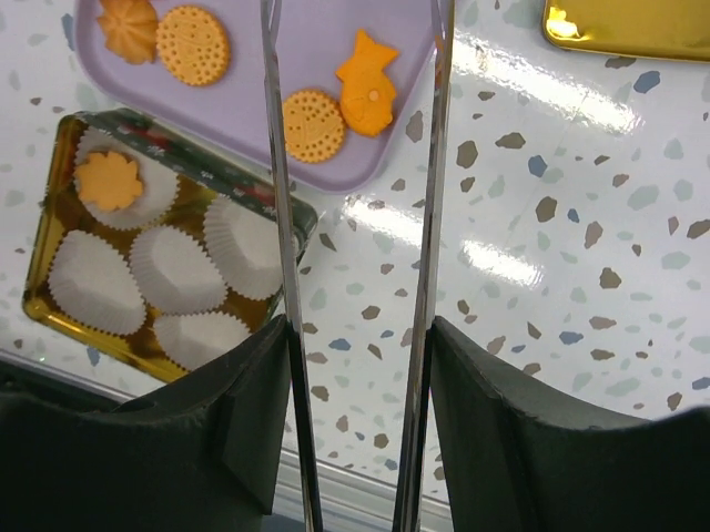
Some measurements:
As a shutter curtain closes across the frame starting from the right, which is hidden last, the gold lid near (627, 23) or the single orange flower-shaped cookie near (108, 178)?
The single orange flower-shaped cookie.
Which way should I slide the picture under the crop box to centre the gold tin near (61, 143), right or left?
Right.
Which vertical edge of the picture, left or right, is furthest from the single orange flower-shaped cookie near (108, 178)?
Right.
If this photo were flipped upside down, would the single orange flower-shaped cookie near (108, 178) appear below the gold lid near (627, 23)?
No.
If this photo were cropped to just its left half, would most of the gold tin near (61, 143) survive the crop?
Yes.
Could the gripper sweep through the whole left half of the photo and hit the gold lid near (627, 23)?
No.
